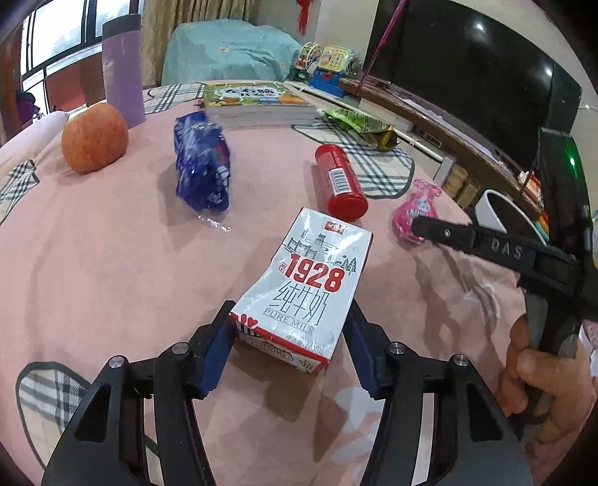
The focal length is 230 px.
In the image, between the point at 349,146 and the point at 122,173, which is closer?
the point at 122,173

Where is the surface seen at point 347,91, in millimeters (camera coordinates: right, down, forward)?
(340, -874, 1054)

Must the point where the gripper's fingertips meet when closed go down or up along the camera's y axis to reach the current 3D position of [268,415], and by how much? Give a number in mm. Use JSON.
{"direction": "down", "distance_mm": 48}

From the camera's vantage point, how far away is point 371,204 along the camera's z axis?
8.25 inches

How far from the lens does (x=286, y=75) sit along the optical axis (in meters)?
1.318

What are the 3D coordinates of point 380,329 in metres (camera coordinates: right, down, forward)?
(0.039, 0.035, 0.087)

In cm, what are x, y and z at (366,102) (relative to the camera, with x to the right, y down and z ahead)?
(43.4, -78.2, 103.0)

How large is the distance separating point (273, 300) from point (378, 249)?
0.109 m

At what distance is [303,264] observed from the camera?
11.7cm

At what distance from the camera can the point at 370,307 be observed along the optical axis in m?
0.139

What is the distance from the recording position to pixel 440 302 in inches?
5.77

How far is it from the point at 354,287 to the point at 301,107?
29.2 cm

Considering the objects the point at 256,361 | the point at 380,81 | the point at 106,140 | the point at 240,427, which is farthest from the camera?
the point at 380,81

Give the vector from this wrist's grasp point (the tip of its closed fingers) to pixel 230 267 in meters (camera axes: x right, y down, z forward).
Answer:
(-0.036, -0.022, 0.013)

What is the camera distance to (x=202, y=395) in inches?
2.45

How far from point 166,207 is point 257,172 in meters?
0.092

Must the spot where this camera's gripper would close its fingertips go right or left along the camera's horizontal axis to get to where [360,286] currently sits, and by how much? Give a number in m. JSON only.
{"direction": "right", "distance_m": 0.049}

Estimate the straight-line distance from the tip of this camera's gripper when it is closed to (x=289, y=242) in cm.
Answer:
3.7

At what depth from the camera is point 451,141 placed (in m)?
0.781

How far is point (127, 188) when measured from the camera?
0.178 meters

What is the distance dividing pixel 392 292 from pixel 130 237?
19.5 centimetres

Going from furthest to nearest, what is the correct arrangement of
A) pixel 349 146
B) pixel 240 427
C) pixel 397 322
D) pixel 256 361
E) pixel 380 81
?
1. pixel 380 81
2. pixel 349 146
3. pixel 397 322
4. pixel 256 361
5. pixel 240 427

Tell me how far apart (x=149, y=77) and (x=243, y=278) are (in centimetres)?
234.5

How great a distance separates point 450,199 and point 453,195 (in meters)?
0.949

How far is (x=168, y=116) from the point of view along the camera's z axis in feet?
0.978

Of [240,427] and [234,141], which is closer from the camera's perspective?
[240,427]

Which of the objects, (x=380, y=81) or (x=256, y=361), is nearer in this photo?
(x=256, y=361)
